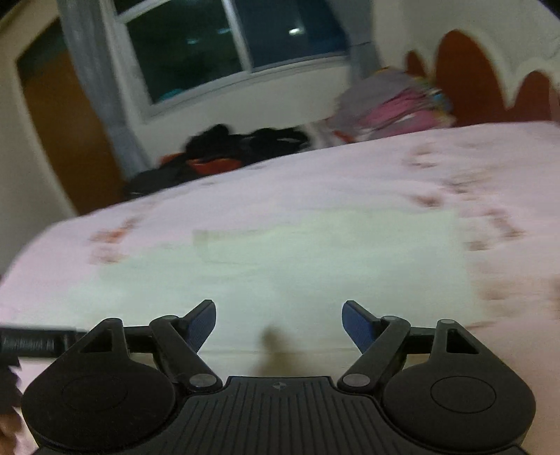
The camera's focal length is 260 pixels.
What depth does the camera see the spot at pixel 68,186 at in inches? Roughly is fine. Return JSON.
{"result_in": 75}

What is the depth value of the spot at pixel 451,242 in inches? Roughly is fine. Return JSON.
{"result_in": 10}

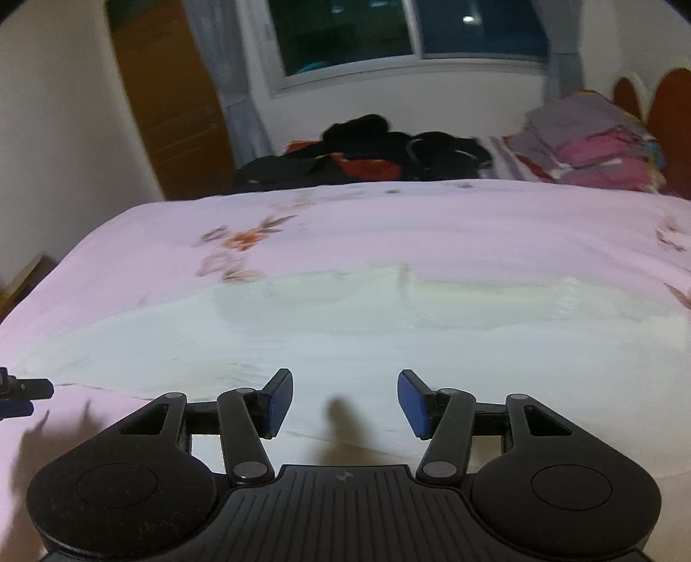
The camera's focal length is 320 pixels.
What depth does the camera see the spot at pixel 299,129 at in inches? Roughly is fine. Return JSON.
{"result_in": 70}

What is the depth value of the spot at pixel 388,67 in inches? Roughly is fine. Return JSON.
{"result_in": 57}

